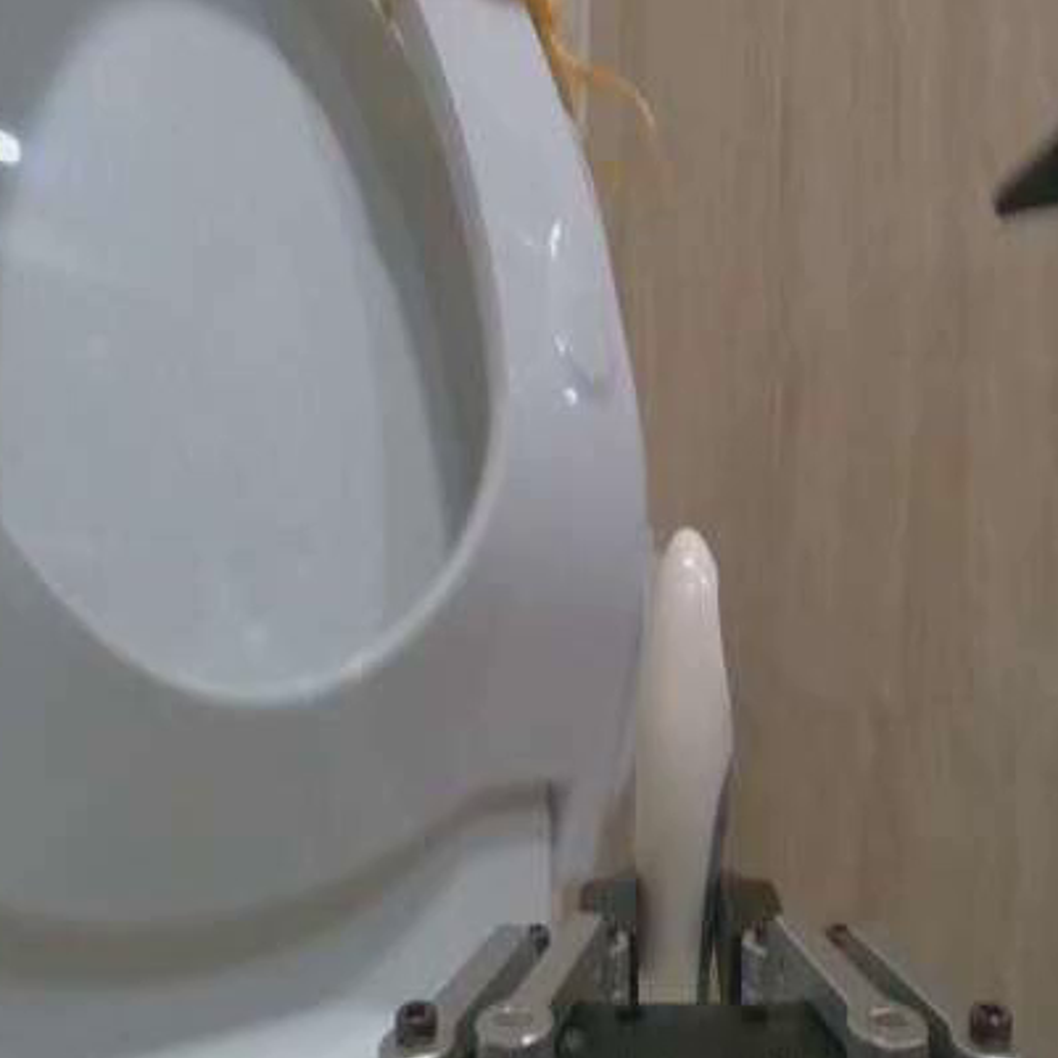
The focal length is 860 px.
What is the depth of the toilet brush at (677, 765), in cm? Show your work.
Real size ≈ 2.1 cm
Edges: (634, 763), (731, 768)
Size in pixels = sqrt((731 - 634)^2 + (768 - 763)^2) = 97 px
Distance from the camera = focal length * real size / size in pixels = 860 * 2.1 / 97 = 18.6 cm
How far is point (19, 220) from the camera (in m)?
0.305
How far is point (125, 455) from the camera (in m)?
0.323
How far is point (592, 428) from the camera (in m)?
0.389
